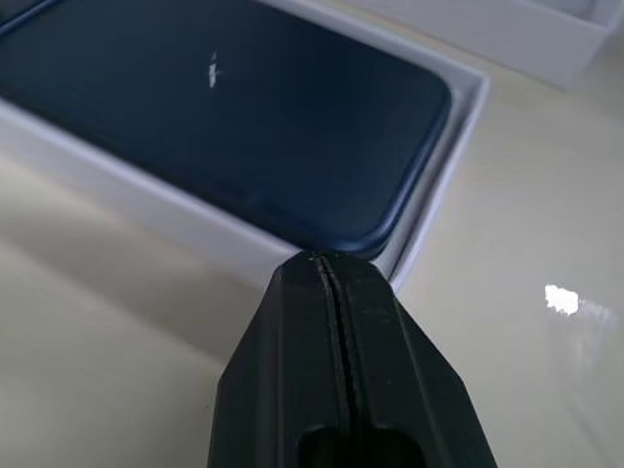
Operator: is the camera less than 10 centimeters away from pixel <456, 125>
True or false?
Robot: false
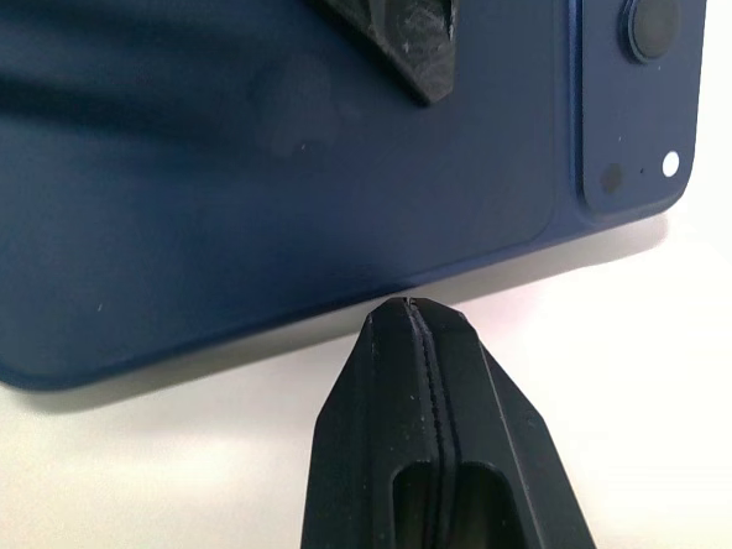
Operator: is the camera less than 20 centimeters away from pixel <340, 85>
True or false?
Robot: true
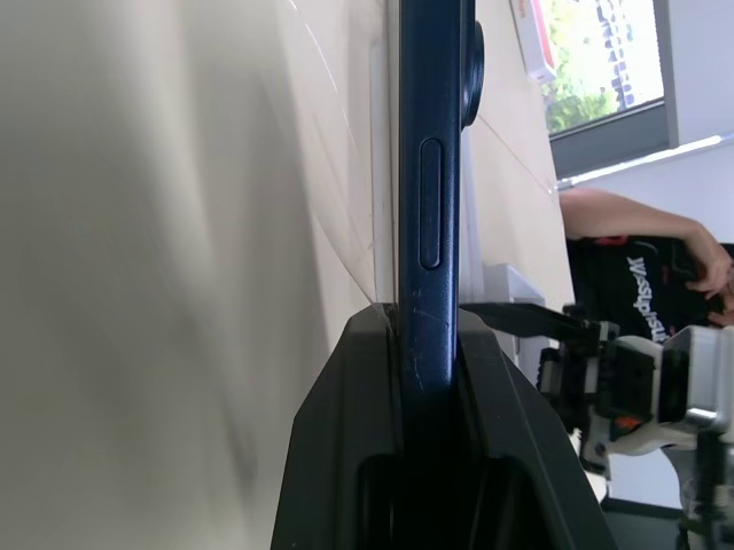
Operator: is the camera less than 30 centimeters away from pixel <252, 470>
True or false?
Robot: true
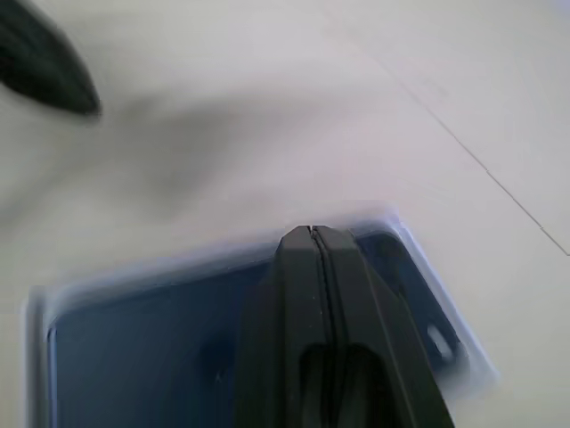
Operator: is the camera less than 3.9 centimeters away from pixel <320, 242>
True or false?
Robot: false
